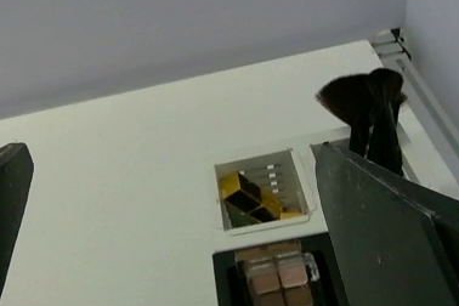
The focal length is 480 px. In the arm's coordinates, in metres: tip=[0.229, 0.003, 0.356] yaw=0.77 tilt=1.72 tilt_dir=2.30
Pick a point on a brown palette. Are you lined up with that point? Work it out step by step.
Brown palette: at (276, 267)
Going straight down, the gripper lands: below the picture
Error right in the picture ~ 0.016 m
Error up in the picture ~ 0.089 m
Picture right, in the arm's axes = (cos(yaw), sin(yaw)) = (cos(0.77), sin(0.77)) = (0.718, 0.696)
Picture up, in the arm's axes = (-sin(yaw), cos(yaw)) = (-0.696, 0.718)
Move = error right * picture right + error up * picture up = 0.016 * (0.718, 0.696) + 0.089 * (-0.696, 0.718) = (-0.050, 0.075) m
Target = tip + move = (0.229, 0.003) + (-0.050, 0.075) = (0.179, 0.078) m
Length of the move = sqrt((-0.050)**2 + 0.075**2) = 0.090 m
Lined up (within 0.02 m)? 0.090 >= 0.02, so no
